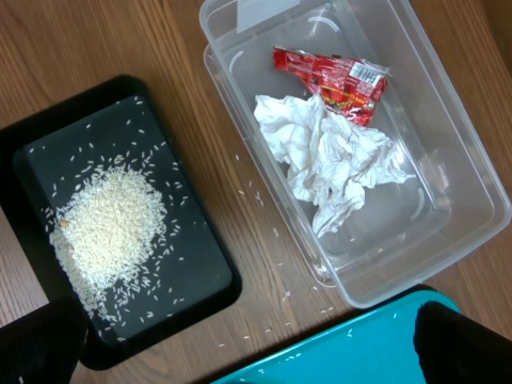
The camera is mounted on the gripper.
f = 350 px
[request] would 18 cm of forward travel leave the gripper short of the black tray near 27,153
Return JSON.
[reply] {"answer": true}
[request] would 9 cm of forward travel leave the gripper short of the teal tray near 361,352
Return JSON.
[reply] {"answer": true}
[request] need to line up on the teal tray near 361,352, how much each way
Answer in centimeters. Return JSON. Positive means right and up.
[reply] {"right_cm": 13.1, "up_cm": -28.3}
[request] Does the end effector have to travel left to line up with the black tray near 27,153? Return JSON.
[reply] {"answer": true}
